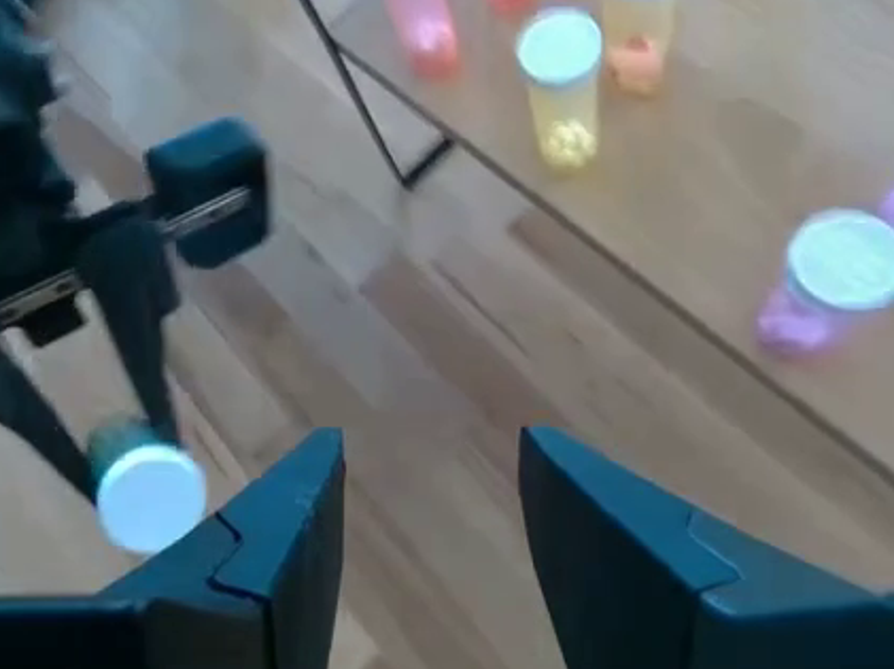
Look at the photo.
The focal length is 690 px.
[request] how far is it the white cap near [852, 266] to the yellow bottle near [559, 47]
[inches]
[reply] about 4.3 inches
[request] need width of the yellow bottle near [559, 47]
[inches]
[reply] about 0.9 inches
[request] What's the camera depth reading for the white cap near [852, 266]? [inches]
[reply] about 6.9 inches
[request] What is the distance between the camera and the yellow bottle near [559, 47]? [inches]
[reply] about 8.7 inches
